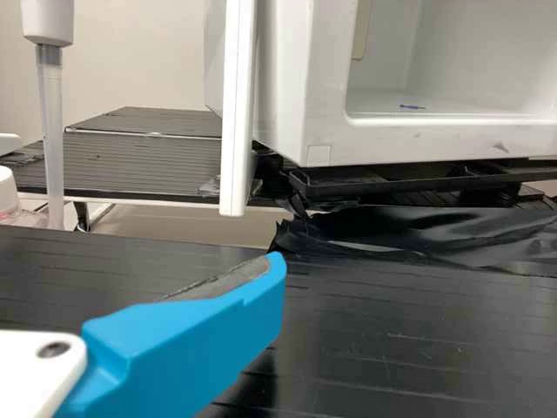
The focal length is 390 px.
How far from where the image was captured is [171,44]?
87.6 centimetres

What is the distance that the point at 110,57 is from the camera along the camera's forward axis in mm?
894

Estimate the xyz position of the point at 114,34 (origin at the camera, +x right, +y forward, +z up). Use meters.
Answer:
(-0.363, 0.874, 0.385)

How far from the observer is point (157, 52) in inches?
34.77

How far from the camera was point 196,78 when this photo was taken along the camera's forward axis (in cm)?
90.2

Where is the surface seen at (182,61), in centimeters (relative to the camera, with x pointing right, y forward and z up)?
(-21.7, 88.9, 33.1)

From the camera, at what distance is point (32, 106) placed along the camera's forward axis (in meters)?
0.931

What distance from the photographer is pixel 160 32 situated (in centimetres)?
86.7

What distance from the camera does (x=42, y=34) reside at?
270mm

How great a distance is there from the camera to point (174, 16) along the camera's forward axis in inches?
33.66

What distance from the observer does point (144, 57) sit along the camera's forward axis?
889 millimetres

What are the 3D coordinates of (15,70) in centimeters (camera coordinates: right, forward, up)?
(-60.1, 89.7, 31.6)
